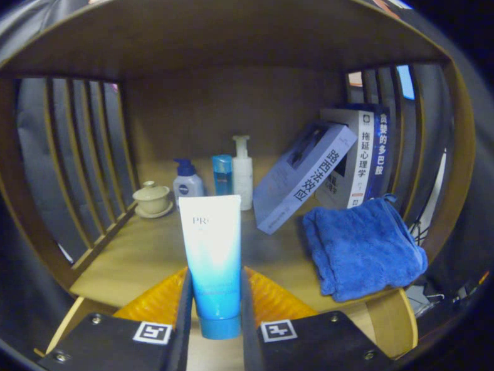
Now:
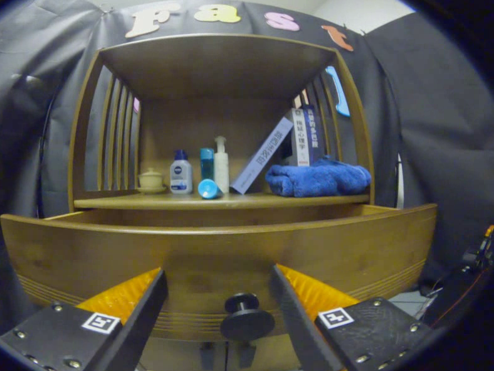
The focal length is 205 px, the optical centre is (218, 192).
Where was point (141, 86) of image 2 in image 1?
[108, 70]
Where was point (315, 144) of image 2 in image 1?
[379, 170]
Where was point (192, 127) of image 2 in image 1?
[199, 113]
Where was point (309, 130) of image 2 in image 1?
[377, 149]
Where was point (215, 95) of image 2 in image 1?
[230, 63]
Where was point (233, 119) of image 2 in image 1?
[259, 100]
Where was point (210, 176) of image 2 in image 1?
[228, 193]
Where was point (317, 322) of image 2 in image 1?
on the gripper
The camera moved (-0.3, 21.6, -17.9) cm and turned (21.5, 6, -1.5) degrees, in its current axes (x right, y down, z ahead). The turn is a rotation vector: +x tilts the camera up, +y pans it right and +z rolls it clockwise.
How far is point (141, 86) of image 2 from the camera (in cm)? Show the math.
In image 1: (108, 70)
Lens distortion: too large to triangulate
Depth by eye ~ 51.1 cm
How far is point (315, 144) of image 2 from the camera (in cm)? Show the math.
In image 1: (379, 170)
Lens distortion: too large to triangulate
Depth by eye ~ 47.7 cm
